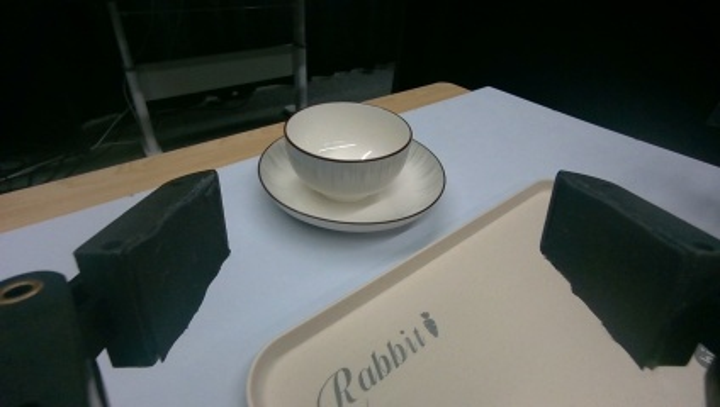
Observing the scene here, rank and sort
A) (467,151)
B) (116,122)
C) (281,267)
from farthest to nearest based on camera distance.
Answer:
(116,122)
(467,151)
(281,267)

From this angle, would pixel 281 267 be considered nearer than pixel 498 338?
No

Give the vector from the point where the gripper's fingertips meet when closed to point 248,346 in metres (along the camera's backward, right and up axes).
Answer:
(-0.129, -0.076, -0.097)

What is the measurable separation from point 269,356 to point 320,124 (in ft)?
0.749

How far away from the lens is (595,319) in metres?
0.271

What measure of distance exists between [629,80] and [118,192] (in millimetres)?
968

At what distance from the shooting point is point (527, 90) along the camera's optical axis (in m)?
1.022

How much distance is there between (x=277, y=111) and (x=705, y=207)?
6.524ft

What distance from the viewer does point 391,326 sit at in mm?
252

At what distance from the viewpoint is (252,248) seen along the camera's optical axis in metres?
0.307

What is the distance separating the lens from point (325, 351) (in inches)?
9.19

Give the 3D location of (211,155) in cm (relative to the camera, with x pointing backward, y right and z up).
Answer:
(-45.8, -18.5, 6.1)

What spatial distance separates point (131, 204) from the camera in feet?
1.117

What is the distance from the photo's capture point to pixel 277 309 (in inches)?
10.25

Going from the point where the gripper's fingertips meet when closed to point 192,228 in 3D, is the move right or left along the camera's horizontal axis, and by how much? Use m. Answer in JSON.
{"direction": "left", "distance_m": 0.040}

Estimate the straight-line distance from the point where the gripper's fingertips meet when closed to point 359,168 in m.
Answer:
0.188

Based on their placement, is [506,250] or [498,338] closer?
[498,338]

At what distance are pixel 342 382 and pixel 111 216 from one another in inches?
10.05

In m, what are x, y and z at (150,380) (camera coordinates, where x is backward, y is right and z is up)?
(-0.214, -0.123, -0.104)

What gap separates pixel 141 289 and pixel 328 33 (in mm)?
2447

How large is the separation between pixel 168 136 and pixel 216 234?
6.455ft

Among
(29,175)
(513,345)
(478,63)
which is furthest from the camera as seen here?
(29,175)

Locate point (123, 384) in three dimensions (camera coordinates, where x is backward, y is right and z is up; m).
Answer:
(-0.211, -0.137, -0.105)

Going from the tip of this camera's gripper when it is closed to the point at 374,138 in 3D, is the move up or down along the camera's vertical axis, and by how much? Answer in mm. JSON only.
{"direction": "up", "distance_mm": 62}

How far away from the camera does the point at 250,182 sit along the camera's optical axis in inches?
15.09

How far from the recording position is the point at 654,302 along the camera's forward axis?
67mm
